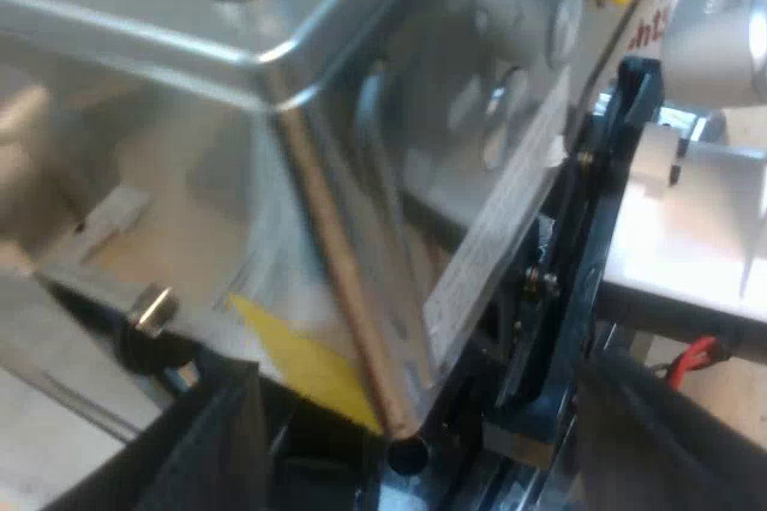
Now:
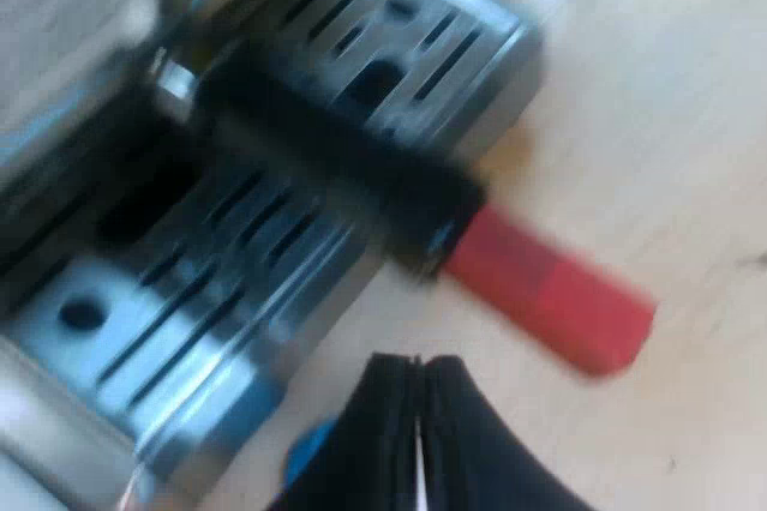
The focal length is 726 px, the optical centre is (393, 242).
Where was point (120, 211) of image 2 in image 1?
hidden
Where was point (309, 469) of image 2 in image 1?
on the gripper
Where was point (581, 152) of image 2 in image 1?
out of view
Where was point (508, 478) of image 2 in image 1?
on the gripper
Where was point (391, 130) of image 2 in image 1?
hidden
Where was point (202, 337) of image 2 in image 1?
hidden
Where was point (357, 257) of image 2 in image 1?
[632, 344]
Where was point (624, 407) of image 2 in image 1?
out of view
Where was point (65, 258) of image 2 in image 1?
hidden
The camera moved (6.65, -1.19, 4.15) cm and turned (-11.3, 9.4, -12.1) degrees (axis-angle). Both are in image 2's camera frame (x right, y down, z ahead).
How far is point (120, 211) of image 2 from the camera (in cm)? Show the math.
Same point in image 1: hidden, so can't triangulate
Estimated depth ≈ 31.6 cm
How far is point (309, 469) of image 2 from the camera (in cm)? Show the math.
Same point in image 1: it moves with the camera, so can't triangulate
Estimated depth ≈ 8.3 cm
